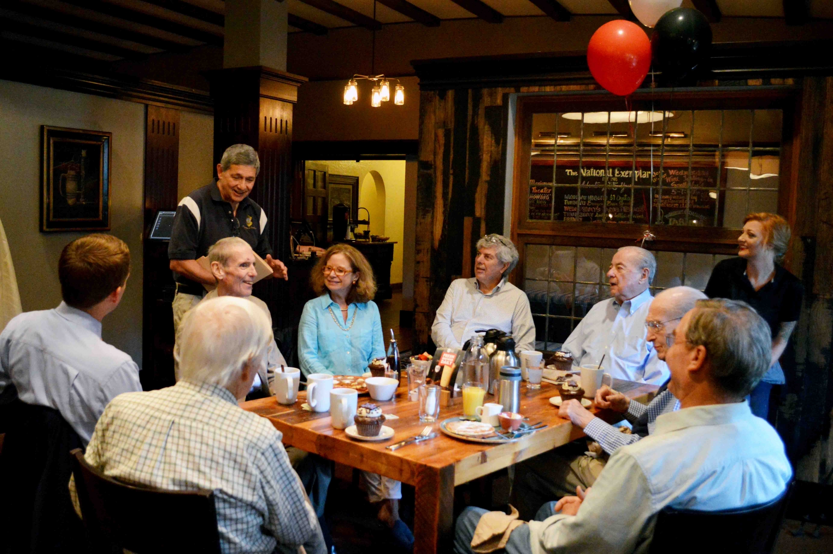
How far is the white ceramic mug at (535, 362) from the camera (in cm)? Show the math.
Edge pixels: (525, 350), (525, 380)
Physical span ≈ 13.8 cm
Apparent span = 380 − 350 = 30 px
Focal length ≈ 730 px
Depth = focal length × physical span / apparent span = 730 × 13.8 / 30 = 335.8 cm
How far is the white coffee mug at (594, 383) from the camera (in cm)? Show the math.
Edge pixels: (593, 364), (593, 398)
Physical span ≈ 14.1 cm
Apparent span = 398 − 364 = 34 px
Depth = focal length × physical span / apparent span = 730 × 14.1 / 34 = 302.7 cm
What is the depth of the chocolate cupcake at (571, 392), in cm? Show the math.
Edge pixels: (558, 391), (584, 391)
Physical span ≈ 10.7 cm
Apparent span = 584 − 558 = 26 px
Depth = focal length × physical span / apparent span = 730 × 10.7 / 26 = 300.4 cm
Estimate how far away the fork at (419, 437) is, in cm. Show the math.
Edge pixels: (387, 449), (432, 427)
Physical span ≈ 16.2 cm
Apparent span = √((432 − 387)² + (449 − 427)²) = 50 px
Depth = focal length × physical span / apparent span = 730 × 16.2 / 50 = 236.5 cm
